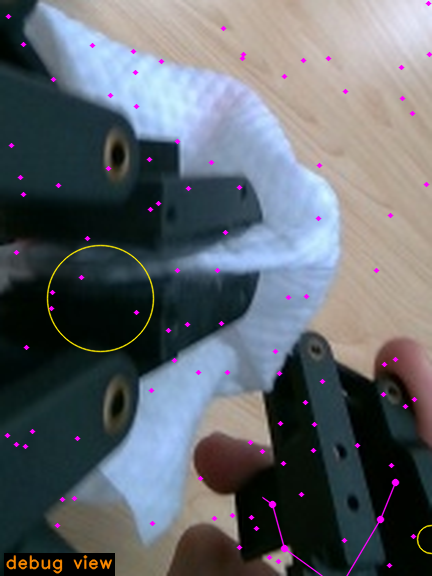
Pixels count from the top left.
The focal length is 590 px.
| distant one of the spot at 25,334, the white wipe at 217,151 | The white wipe at 217,151. |
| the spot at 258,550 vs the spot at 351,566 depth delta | 3.4 cm. |
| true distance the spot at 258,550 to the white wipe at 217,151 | 10.3 cm. |
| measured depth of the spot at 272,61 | 33.3 cm. |
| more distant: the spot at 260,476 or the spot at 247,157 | The spot at 260,476. |
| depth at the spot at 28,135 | 5.5 cm. |
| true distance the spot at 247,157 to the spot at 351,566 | 8.1 cm. |
